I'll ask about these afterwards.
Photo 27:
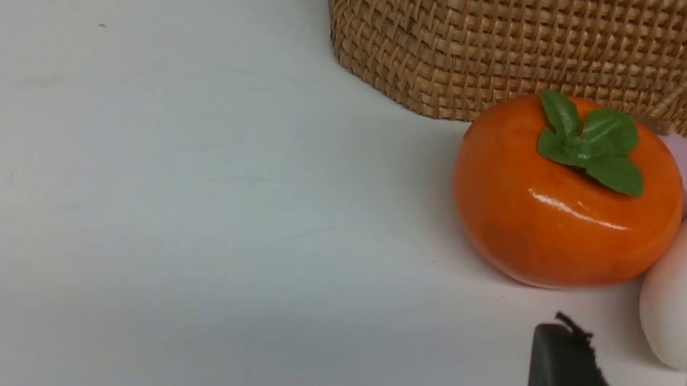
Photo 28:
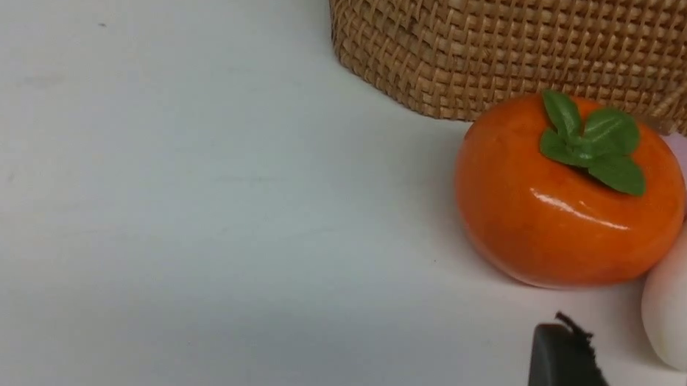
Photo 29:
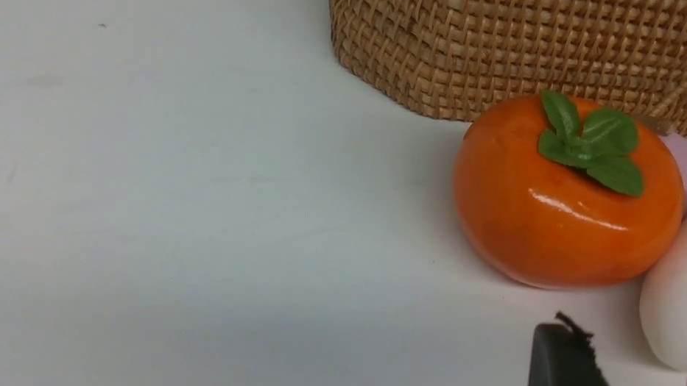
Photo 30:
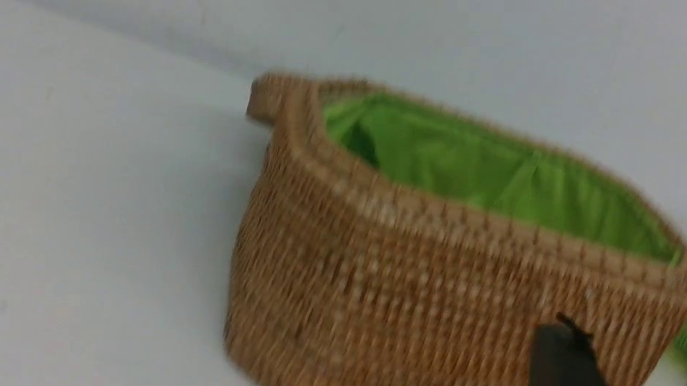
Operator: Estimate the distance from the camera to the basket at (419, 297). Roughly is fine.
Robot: approximately 32 cm
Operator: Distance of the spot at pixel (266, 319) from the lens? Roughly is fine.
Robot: approximately 35 cm
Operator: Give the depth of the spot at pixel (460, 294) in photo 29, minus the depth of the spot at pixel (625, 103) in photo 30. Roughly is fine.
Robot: -53 cm
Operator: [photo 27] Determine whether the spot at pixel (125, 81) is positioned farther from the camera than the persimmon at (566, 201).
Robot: yes
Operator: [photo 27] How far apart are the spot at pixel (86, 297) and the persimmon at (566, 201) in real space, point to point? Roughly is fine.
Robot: approximately 16 cm
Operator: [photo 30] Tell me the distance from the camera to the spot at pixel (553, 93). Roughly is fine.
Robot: approximately 77 cm
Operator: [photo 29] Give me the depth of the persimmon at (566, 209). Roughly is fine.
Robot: approximately 21 cm
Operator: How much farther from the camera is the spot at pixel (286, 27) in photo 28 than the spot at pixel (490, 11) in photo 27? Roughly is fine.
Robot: 8 cm
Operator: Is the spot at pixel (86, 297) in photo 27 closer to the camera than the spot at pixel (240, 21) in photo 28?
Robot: yes
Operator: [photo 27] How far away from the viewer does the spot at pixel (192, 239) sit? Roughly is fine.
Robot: approximately 25 cm
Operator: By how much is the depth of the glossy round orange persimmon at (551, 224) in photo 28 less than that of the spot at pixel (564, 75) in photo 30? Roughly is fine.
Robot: 55 cm
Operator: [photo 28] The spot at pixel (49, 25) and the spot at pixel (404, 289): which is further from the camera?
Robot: the spot at pixel (49, 25)
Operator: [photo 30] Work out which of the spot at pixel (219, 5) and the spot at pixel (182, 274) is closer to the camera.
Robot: the spot at pixel (182, 274)
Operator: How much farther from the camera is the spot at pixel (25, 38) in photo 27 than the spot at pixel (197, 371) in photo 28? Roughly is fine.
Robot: 10 cm
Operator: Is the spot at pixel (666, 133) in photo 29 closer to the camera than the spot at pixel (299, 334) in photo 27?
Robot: no
